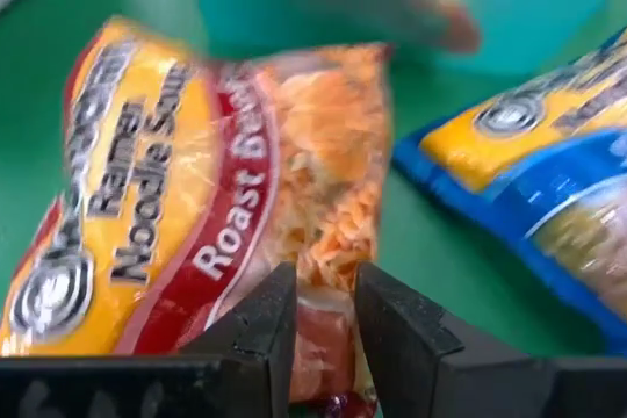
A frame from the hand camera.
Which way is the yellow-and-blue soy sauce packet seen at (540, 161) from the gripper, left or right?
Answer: right
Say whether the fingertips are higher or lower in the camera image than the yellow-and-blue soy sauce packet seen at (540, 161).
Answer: lower
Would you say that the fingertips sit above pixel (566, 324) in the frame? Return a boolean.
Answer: true
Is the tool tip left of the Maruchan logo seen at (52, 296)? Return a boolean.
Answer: false
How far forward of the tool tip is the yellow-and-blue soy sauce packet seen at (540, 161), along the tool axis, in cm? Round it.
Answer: 3 centimetres
